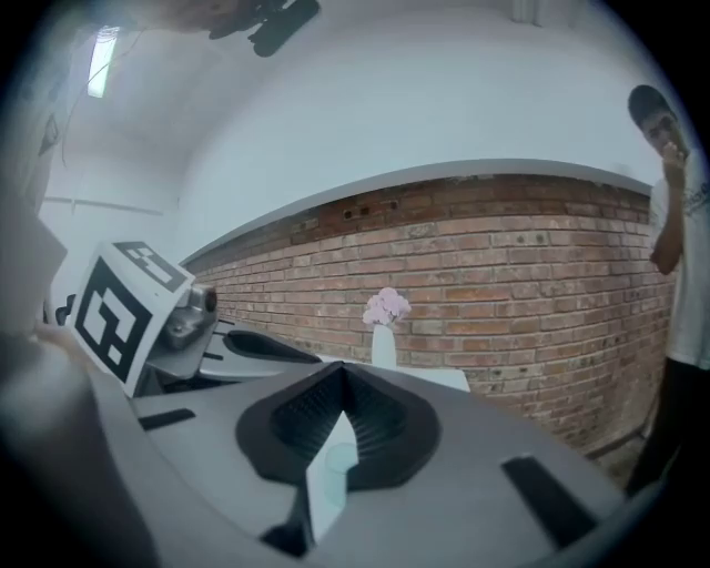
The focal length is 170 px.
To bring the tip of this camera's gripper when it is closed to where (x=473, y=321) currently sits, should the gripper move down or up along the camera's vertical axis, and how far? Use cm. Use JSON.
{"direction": "down", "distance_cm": 7.5}

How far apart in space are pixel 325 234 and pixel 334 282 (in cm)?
21.6

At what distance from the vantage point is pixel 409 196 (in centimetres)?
56.5

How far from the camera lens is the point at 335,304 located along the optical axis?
703mm

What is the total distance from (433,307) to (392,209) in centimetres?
39.2

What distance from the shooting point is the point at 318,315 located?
0.740m

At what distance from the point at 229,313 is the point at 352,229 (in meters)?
1.117

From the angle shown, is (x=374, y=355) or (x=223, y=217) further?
(x=223, y=217)

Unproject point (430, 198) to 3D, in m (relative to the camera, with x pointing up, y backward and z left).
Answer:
(0.308, -0.534, -0.292)

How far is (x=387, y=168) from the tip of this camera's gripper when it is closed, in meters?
0.558

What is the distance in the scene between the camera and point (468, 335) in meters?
0.487

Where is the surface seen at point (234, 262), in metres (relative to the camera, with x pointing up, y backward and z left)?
(0.147, -1.049, 0.819)

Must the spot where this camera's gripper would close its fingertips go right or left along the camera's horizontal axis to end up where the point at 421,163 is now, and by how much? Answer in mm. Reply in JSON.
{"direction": "right", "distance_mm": 218}

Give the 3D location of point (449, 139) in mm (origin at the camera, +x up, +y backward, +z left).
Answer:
(439, -371, -304)

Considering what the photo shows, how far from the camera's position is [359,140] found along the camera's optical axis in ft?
1.609

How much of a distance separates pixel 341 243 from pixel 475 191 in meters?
0.549

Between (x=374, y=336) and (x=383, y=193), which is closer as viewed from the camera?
(x=374, y=336)

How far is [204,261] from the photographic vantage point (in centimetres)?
131.7

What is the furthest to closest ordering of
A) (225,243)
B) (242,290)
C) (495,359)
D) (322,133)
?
(225,243), (242,290), (322,133), (495,359)

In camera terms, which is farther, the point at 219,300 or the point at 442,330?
the point at 219,300

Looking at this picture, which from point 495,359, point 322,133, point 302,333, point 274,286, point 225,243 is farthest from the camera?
point 225,243

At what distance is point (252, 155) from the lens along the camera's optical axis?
2.464 ft

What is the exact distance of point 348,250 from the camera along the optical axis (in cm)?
67.4

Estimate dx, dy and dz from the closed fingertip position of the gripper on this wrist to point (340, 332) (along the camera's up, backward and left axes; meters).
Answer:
(-0.156, -0.588, 0.036)

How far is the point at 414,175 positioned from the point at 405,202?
0.110 metres

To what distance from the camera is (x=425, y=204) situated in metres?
0.544

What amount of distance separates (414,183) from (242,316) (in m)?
1.235
